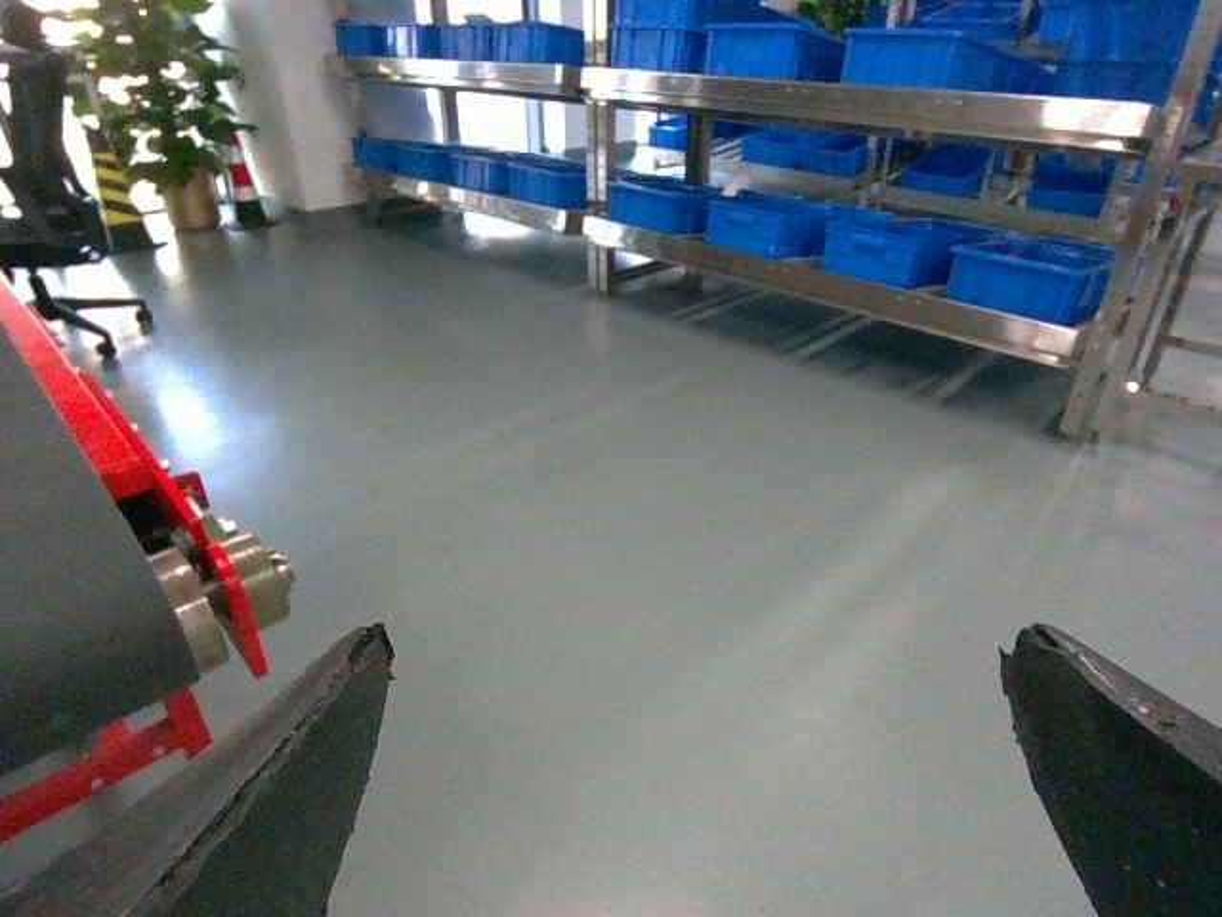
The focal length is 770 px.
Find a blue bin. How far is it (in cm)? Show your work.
Pixel: (1033, 277)
Edge pixels: (953, 260), (1105, 290)
Size in pixels = √((1105 - 953)² + (290 - 260)²) = 155 px
Physical size ≈ 42.2 cm
Depth = focal length · physical size / size in pixels = 770 · 42.2 / 155 = 209.6 cm
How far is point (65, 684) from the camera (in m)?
0.425
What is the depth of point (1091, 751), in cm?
8.4
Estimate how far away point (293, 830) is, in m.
0.075
